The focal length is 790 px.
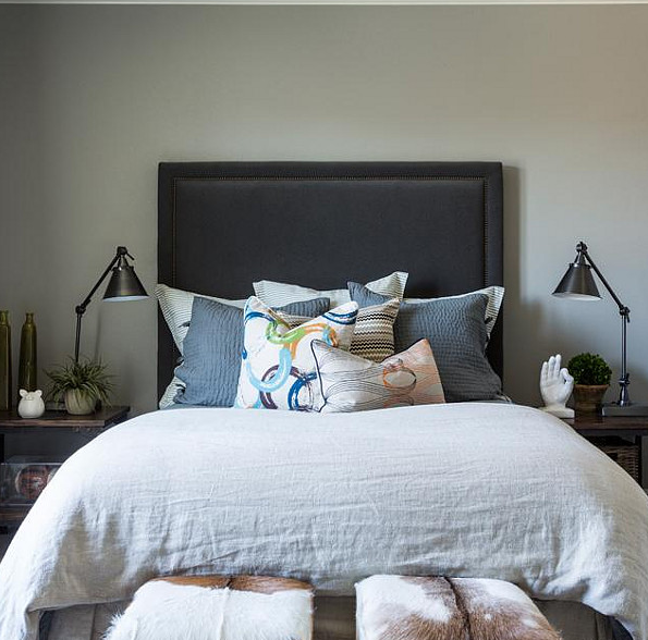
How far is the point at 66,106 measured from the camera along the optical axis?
12.5 ft

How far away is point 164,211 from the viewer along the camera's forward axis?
3750mm

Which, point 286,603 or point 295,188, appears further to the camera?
point 295,188

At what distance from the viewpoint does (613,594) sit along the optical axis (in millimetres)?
1785

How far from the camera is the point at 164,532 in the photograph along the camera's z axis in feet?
6.15

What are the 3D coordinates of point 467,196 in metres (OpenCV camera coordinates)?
(0.68, -0.58, 3.74)

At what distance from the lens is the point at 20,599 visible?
1805mm

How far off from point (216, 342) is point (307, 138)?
1178 millimetres

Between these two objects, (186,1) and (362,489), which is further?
(186,1)

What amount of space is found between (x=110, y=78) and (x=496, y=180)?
1910 mm

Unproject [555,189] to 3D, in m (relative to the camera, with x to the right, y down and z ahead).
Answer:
(1.12, -0.63, 3.81)

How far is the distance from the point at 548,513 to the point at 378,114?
2429mm

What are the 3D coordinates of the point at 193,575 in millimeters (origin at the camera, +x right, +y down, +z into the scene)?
(-306, 599, 1866)

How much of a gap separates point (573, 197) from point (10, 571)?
2990 millimetres

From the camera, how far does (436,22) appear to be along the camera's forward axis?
379cm

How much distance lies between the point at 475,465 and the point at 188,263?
2.16 metres

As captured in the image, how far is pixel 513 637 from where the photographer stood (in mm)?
1531

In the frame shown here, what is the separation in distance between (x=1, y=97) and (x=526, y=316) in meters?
2.74

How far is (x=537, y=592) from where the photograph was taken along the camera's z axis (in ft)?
6.09

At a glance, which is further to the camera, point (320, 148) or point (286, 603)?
point (320, 148)

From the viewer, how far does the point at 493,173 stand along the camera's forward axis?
373 centimetres
